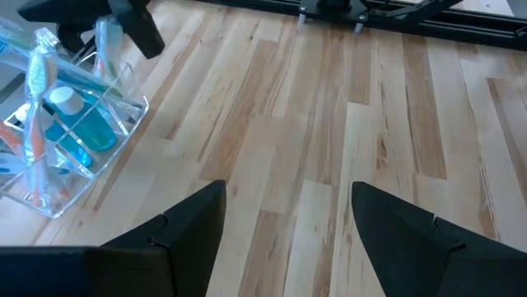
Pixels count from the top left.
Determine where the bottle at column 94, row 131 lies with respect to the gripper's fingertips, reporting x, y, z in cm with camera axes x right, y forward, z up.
(-20.1, 18.6, 4.0)
